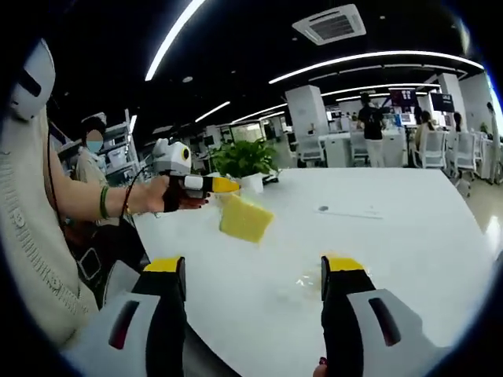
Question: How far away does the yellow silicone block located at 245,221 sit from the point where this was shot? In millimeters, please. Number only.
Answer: 289

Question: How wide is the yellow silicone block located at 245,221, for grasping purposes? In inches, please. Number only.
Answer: 3.3

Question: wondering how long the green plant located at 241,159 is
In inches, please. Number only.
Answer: 13.5

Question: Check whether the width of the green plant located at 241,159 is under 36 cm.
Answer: yes

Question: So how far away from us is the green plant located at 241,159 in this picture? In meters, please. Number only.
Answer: 0.832

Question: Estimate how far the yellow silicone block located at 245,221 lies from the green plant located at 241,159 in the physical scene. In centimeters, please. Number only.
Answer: 58.0

